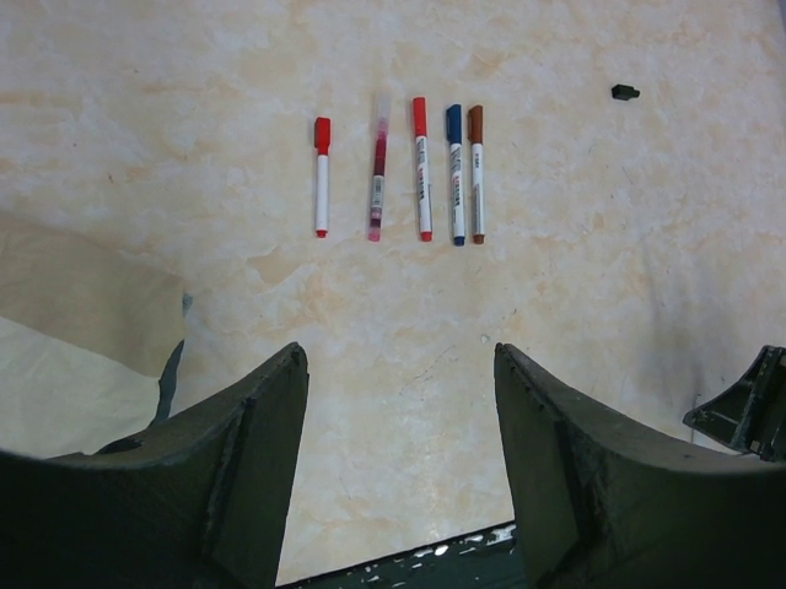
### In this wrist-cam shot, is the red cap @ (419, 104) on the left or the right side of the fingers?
Right.

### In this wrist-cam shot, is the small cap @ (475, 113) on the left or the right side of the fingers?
Right.

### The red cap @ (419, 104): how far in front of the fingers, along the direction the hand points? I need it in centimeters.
34.6 cm.

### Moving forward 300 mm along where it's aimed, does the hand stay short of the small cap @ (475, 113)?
Yes.

